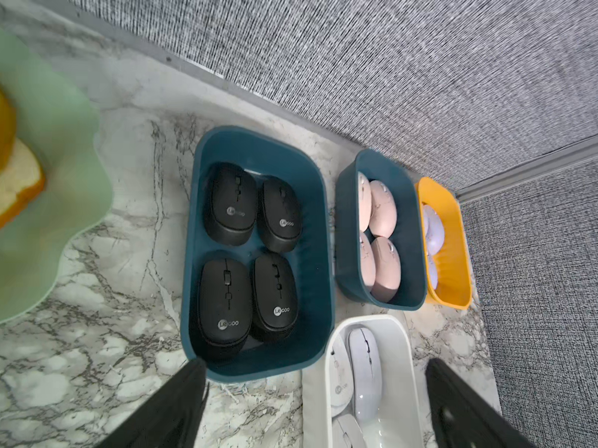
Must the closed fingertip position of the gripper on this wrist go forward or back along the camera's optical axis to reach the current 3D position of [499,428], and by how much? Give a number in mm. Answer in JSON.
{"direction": "back", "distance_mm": 36}

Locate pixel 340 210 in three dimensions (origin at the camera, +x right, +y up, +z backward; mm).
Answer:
(67, 20, -397)

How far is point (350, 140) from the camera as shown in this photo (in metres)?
0.525

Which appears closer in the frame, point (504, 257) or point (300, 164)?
point (300, 164)

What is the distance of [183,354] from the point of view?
9.92 inches

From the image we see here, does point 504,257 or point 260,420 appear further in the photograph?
point 504,257

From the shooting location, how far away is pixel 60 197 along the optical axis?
21.5 cm

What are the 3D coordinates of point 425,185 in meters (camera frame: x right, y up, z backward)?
(0.259, 0.073, -0.501)

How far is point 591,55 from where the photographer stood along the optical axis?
1.207 ft

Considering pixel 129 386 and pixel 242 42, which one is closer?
pixel 129 386

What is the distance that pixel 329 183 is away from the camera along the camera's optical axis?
1.405 feet

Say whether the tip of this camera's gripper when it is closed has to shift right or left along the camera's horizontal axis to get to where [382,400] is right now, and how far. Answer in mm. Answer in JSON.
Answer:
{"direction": "right", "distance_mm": 121}

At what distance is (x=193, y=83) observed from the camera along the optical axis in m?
0.335

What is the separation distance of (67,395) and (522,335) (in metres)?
0.862

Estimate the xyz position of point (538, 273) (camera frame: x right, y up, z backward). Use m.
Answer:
(0.598, -0.115, -0.597)

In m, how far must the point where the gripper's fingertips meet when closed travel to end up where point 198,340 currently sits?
0.184

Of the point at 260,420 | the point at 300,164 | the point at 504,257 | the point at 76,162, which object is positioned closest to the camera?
the point at 76,162

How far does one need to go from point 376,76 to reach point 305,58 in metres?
0.120

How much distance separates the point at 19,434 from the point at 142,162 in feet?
0.734

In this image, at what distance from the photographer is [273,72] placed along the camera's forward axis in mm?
391

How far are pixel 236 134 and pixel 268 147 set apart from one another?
4.3 centimetres

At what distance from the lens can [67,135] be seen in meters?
0.212

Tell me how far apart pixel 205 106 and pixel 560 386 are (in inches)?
35.24

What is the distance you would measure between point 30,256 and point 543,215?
91.4cm

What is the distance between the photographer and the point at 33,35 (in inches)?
9.94

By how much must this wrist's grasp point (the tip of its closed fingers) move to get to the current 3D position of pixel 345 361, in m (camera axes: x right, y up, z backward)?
(0.060, -0.126, -0.247)

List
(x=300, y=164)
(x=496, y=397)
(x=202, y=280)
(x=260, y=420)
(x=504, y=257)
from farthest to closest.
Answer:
1. (x=504, y=257)
2. (x=496, y=397)
3. (x=300, y=164)
4. (x=260, y=420)
5. (x=202, y=280)
